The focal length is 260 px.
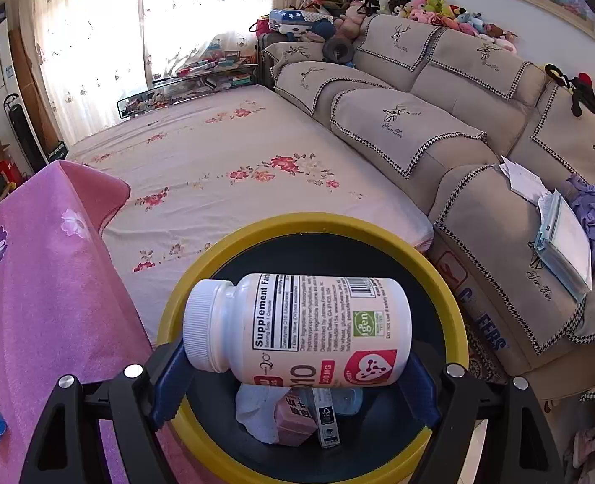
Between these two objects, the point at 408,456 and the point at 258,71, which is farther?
the point at 258,71

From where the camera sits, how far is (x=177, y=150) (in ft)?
4.007

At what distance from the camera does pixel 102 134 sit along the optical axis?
5.055ft

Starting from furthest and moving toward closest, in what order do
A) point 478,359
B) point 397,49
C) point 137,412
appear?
point 397,49 > point 478,359 > point 137,412

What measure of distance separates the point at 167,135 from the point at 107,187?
133.2cm

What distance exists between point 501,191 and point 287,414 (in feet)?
2.838

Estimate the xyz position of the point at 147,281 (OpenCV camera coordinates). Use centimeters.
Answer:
(-46.9, 11.9, 70.7)

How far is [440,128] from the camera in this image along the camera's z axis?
856 millimetres

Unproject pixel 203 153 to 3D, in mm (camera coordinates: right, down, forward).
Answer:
(-473, -456, 1198)

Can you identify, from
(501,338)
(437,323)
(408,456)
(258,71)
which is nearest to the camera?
(408,456)

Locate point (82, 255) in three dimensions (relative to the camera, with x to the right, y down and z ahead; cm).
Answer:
(-17.0, 0.9, 15.2)

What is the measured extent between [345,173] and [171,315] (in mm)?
1036

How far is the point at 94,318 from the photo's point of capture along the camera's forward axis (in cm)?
12.4

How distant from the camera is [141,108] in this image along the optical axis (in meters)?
1.720

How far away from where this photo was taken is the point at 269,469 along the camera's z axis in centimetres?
13.4

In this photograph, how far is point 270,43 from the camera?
1.636m

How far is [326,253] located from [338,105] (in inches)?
45.62

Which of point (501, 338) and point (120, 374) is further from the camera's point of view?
point (501, 338)

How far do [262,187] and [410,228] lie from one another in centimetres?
58.9

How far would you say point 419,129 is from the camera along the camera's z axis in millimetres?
849

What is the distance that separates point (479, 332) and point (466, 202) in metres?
0.527

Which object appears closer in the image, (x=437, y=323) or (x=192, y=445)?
(x=192, y=445)

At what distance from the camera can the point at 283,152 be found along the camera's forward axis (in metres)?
1.195
